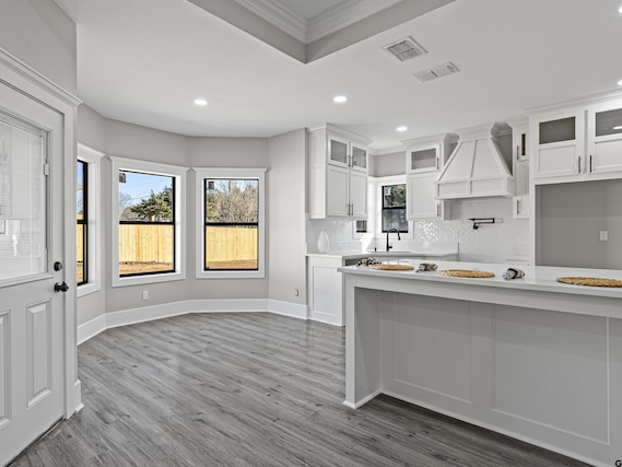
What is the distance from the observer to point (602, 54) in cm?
315

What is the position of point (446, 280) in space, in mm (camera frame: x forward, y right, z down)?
(2231, 820, 285)

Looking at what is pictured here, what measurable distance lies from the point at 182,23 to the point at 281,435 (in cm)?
288

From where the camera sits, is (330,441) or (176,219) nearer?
(330,441)

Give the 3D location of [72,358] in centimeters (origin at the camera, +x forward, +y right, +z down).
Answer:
(247, -165, 86)

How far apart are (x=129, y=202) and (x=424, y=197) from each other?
4458 mm

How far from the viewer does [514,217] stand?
5.09m

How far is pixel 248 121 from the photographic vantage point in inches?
194

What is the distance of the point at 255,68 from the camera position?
3335 millimetres

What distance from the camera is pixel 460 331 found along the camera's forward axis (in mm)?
2425

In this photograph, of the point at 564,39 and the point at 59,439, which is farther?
the point at 564,39

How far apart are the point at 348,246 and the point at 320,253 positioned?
1.03 m

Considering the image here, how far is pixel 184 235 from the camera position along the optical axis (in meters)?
5.49

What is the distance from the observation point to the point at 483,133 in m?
5.26

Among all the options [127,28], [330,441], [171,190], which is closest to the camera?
[330,441]

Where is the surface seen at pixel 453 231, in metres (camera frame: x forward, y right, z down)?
(5.99, 2.31, -0.04)

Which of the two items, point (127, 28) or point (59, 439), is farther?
point (127, 28)

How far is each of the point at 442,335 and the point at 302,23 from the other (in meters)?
2.74

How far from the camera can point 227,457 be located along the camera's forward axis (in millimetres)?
2018

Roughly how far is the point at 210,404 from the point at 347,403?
1.00m

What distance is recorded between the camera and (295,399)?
2.71 meters

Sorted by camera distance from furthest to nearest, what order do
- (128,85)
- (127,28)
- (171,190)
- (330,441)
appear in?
(171,190)
(128,85)
(127,28)
(330,441)

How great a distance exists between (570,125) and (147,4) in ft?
14.9
